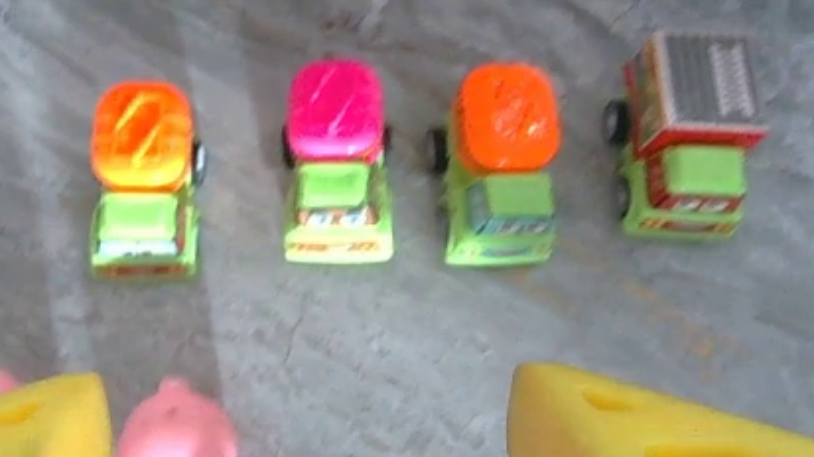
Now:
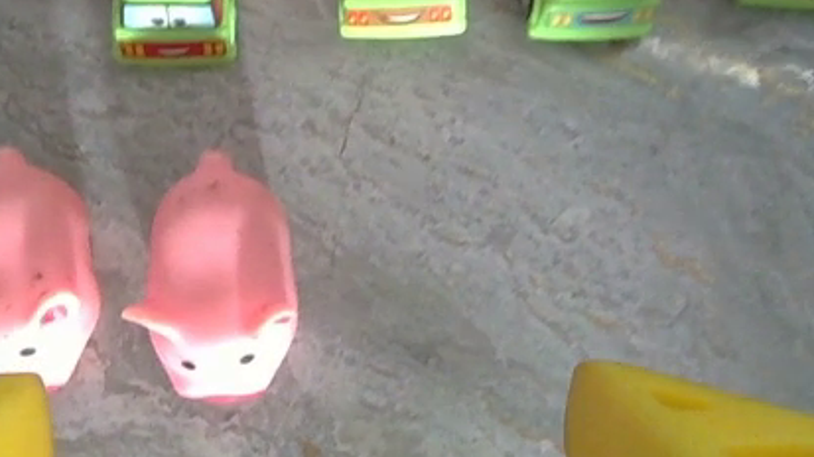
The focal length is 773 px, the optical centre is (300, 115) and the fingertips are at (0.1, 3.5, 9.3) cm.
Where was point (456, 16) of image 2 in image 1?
[383, 248]
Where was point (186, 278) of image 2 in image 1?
out of view
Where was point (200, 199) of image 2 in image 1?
[160, 424]
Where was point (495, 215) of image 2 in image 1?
[415, 422]
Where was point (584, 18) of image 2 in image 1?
[491, 252]
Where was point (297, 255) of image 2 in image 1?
out of view
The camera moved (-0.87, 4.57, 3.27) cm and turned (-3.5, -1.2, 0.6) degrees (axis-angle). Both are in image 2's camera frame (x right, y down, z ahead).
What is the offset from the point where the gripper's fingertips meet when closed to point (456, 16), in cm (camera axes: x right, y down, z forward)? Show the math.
In image 1: (383, 248)
Lens distortion: small
With the camera's turn undone = (383, 248) rotated by (3.5, 1.2, -0.6) degrees = (400, 199)
Shift in y = 199 − 16 = 183 px
Pixels from centre = 199 − 115 = 84 px
Depth = (focal length × move down − pixels from centre × move ahead) ÷ shift = (773 × 4.57 − 84 × 3.27) ÷ 183 = (3532.61 − 274.68) ÷ 183 = 3257.93 ÷ 183 = 17.8 cm
Right of the camera = (x − centre x) × depth ÷ focal length = (456 − 300) × 17.8 ÷ 773 = 3.6 cm
Down from the camera = (y − centre y) × depth ÷ focal length = (16 − 115) × 17.8 ÷ 773 = -2.3 cm
From the fingertips = (right, down, depth) − fingertips = (3.6, -2.3, 17.8) − (0.1, 3.5, 9.3) = (3.5, -5.8, 8.5) cm
Between the fingers? no
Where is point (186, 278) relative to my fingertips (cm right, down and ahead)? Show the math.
In image 1: out of view, so can't triangulate
Estimated depth ≈ 15.0 cm
Right of the camera = (x − centre x) × depth ÷ focal length = (186 − 300) × 15.0 ÷ 773 = -2.2 cm
Down from the camera = (y − centre y) × depth ÷ focal length = (278 − 115) × 15.0 ÷ 773 = 3.2 cm
From the fingertips = (right, down, depth) − fingertips = (-2.2, 3.2, 15.0) − (0.1, 3.5, 9.3) = (-2.3, -0.3, 5.7) cm
Between the fingers? no
